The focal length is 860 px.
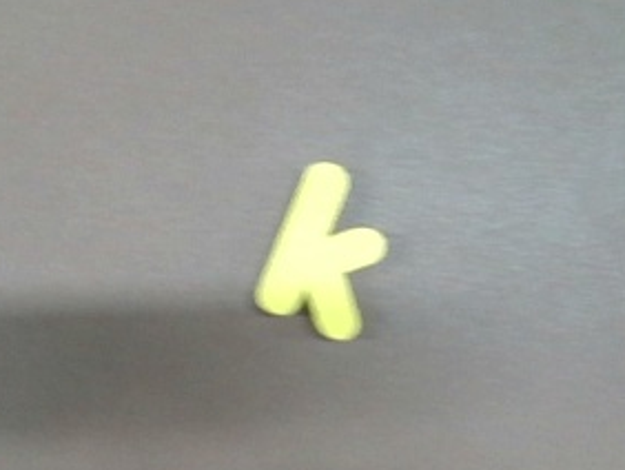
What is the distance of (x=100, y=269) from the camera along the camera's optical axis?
0.610ft

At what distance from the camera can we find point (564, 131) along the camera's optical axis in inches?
7.48

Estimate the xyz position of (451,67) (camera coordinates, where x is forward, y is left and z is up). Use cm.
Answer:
(19.0, -2.9, 3.5)

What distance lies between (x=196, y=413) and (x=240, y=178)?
0.052 meters

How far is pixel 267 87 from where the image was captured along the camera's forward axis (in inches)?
7.43

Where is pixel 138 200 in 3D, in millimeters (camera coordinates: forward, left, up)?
(187, 38, 7)

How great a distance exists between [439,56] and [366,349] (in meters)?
0.064

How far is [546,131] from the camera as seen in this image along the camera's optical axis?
0.190 metres

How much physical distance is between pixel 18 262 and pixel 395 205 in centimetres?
8.3

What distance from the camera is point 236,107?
0.618 feet

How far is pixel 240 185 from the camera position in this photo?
18.8 centimetres

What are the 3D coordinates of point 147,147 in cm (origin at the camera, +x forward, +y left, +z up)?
(18.7, 3.6, 1.9)

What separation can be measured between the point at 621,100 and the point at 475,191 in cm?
3.6

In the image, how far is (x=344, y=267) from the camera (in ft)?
0.591

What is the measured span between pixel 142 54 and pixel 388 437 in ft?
0.323

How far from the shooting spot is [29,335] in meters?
0.185

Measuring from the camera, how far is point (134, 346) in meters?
0.185

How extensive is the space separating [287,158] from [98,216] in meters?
0.043
